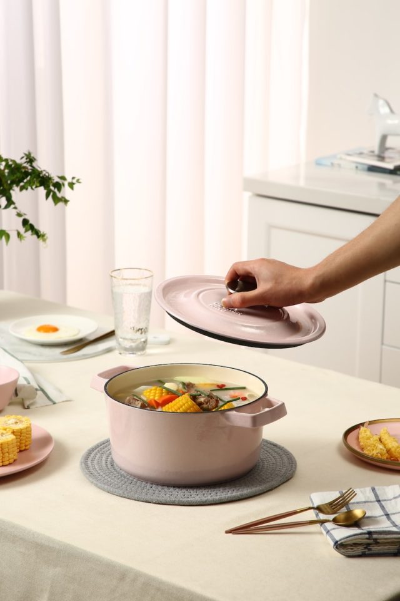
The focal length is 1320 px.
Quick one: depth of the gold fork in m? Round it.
1.8 meters
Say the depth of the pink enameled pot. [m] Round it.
1.8 meters
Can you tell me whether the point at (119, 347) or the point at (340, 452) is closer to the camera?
the point at (340, 452)
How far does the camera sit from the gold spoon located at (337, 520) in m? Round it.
1.7 meters
